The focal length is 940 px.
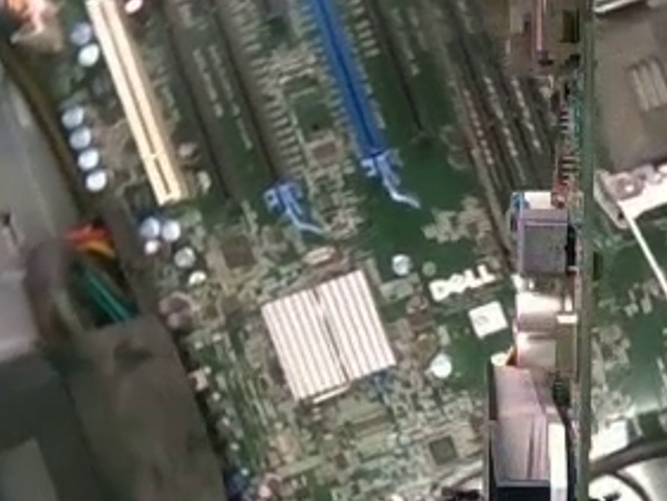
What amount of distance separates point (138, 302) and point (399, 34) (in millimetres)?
148

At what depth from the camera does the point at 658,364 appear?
374mm

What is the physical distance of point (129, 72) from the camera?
15.17 inches

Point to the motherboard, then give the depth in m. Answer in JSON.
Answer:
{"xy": [347, 207], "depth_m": 0.388}

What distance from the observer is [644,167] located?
368 millimetres

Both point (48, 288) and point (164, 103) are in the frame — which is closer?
point (48, 288)

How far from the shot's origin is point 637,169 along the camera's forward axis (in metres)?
0.369

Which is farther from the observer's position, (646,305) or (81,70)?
(81,70)

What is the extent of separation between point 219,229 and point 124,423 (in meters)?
0.108

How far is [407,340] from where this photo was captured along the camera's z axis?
38.7cm

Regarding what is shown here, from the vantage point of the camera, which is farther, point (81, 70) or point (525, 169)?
point (81, 70)

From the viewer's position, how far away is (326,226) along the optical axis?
1.278ft

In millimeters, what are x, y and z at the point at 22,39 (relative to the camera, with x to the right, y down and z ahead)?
(-118, -82, 382)

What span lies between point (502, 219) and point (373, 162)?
5.7 cm

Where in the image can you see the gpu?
(537,373)

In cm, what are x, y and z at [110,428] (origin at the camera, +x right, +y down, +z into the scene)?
(-6.7, 5.5, 30.1)

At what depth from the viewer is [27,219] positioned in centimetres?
36.1

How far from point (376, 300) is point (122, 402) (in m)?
0.114

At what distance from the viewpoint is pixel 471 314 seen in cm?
38.3
